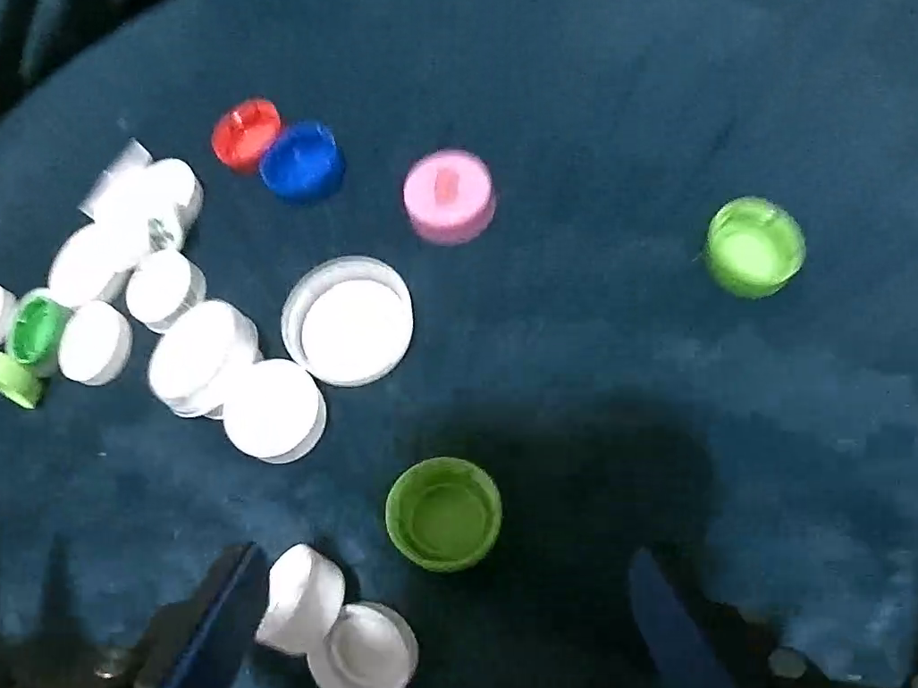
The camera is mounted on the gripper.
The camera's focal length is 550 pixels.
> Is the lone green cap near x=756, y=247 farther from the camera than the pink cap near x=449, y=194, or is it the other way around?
the pink cap
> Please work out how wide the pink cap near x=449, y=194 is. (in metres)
about 0.030m
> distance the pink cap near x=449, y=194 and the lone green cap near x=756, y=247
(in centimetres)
about 10.1cm
